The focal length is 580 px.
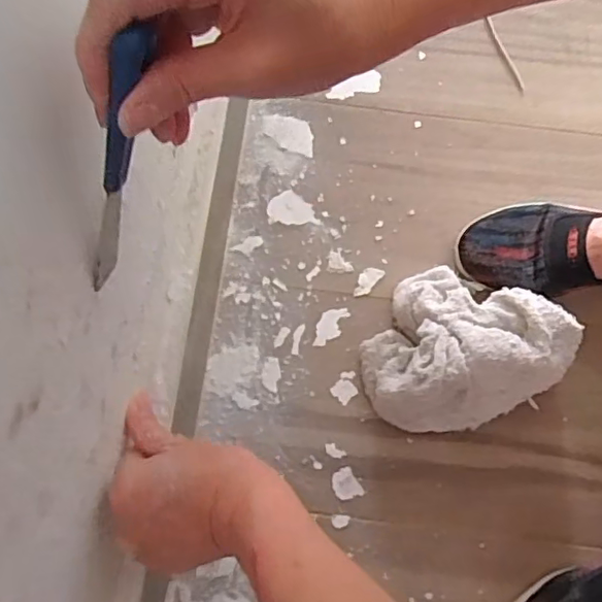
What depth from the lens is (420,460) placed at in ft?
1.747

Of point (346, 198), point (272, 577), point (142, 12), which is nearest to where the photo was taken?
point (142, 12)

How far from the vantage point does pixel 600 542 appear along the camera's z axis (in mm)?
521

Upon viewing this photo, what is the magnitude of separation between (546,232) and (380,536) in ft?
1.035

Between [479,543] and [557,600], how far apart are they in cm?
7.1

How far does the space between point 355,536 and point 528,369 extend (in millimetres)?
211

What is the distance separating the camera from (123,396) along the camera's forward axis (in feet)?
1.264

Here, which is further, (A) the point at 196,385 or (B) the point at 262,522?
(A) the point at 196,385

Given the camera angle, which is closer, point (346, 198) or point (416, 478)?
point (416, 478)

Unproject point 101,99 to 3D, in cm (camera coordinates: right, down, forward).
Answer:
(-7.8, -7.9, 22.4)

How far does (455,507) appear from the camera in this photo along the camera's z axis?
0.526 metres

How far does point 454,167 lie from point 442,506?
0.327 meters

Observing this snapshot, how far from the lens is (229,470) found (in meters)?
0.341

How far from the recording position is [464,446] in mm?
534

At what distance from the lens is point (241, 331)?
554 mm

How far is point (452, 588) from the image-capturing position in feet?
1.686

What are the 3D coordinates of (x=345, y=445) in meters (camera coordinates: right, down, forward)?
(0.041, 0.132, 0.536)

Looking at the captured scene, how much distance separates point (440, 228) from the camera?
1.895ft

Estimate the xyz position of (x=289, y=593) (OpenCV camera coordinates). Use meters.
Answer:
(-0.005, 0.131, 0.269)

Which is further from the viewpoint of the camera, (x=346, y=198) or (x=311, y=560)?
(x=346, y=198)

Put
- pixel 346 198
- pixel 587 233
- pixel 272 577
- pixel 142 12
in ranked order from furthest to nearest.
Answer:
pixel 346 198 > pixel 587 233 > pixel 272 577 > pixel 142 12

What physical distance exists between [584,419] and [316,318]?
0.266 meters

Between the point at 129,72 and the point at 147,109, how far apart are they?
15 millimetres
